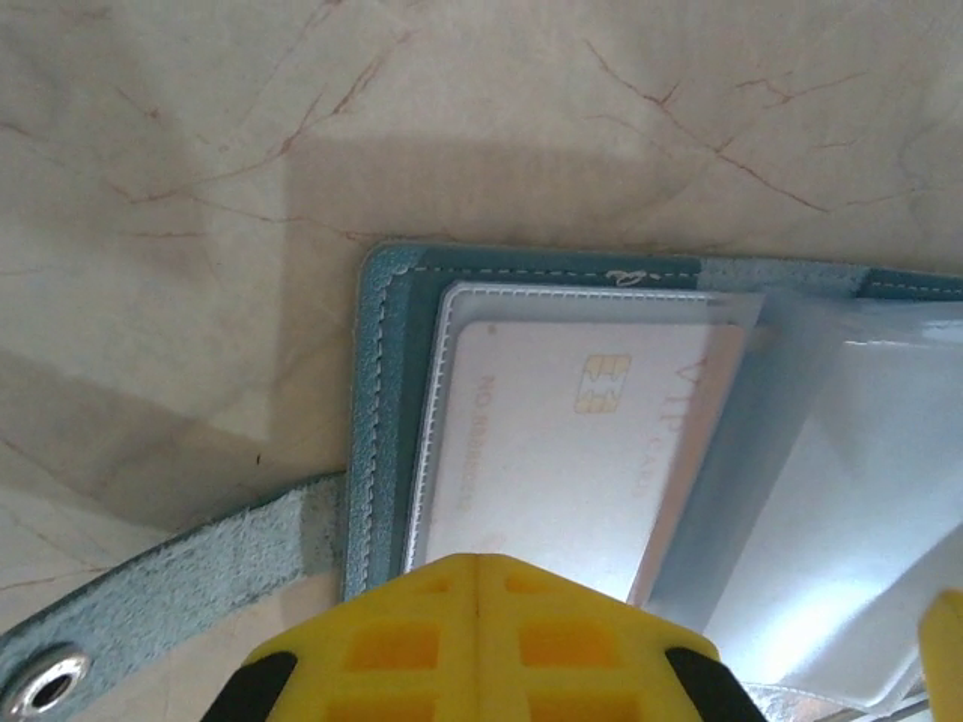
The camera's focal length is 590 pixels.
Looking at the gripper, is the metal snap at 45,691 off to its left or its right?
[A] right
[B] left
B
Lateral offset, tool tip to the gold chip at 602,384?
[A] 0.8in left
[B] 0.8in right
B
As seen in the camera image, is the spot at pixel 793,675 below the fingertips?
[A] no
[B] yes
B
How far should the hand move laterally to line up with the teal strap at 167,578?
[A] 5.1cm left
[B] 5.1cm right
A
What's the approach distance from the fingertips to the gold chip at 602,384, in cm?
2.1cm.
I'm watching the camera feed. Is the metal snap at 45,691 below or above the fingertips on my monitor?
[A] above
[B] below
B
